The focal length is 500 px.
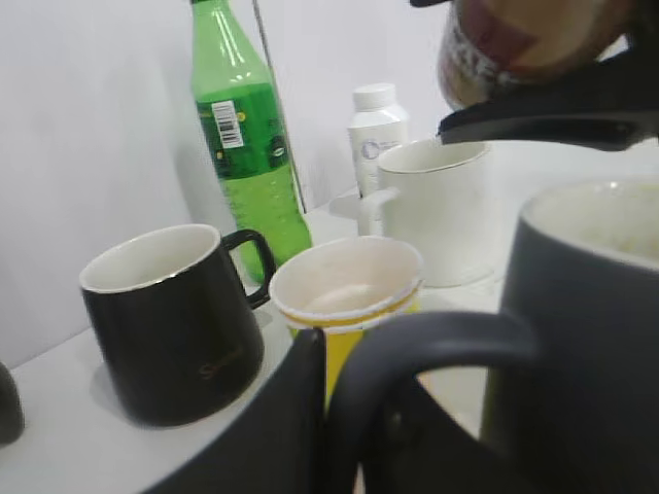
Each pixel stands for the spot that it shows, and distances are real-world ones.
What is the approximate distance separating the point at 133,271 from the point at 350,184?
1.116ft

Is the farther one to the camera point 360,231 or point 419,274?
point 360,231

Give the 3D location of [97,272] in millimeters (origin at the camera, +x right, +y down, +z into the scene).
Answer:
(-135, 25, 295)

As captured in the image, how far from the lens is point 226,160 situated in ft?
1.249

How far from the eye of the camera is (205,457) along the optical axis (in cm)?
6.9

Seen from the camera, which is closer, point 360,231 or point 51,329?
point 360,231

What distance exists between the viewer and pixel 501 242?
396mm

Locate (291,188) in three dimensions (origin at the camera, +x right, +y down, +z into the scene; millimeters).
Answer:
(-31, -33, 408)

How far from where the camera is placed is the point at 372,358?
84mm

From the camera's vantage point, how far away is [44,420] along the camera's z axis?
31.6 centimetres

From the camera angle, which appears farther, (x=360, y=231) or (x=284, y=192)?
(x=284, y=192)

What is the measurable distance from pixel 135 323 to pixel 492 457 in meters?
0.230

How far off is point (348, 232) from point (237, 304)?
0.209 metres

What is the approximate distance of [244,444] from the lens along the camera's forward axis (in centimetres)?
7.2

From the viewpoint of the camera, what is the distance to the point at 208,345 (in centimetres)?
27.5

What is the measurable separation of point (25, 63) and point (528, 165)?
46.9 cm

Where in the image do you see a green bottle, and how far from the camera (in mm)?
[242,144], 373 mm

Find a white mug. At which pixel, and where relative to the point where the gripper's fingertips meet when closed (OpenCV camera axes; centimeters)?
[438, 206], offset (7.0, -4.7, 22.1)

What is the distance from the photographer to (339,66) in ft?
1.872
